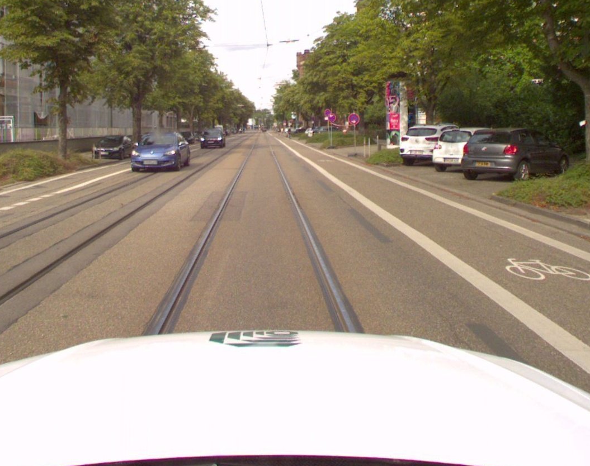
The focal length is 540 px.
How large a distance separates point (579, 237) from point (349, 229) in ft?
10.4

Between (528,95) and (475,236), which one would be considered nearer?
(475,236)

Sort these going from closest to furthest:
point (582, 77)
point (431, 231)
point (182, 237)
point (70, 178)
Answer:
point (182, 237)
point (431, 231)
point (582, 77)
point (70, 178)

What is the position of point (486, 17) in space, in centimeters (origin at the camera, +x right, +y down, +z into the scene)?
(576, -640, 1602)

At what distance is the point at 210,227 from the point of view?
330 inches

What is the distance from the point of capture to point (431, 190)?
13747 millimetres

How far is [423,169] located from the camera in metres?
20.1

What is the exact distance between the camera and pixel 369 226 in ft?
28.6

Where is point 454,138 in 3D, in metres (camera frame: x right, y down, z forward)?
(5.41, -3.25, 18.95)

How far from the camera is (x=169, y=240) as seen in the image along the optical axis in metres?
7.53

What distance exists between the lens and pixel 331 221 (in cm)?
892

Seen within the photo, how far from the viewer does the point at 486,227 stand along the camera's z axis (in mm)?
8895

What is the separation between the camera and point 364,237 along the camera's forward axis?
25.3ft

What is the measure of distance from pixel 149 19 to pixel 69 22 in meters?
11.2

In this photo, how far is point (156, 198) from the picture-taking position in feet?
38.9

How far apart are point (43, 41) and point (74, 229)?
45.9 feet

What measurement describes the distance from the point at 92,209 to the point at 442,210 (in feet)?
21.7

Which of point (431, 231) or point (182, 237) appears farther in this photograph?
point (431, 231)

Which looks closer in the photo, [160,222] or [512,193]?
[160,222]

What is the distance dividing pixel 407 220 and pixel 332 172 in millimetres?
9999

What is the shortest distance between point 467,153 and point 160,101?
115 ft

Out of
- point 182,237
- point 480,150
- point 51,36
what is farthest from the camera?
point 51,36

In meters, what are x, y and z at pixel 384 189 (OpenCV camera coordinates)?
(2.16, -1.11, 13.76)
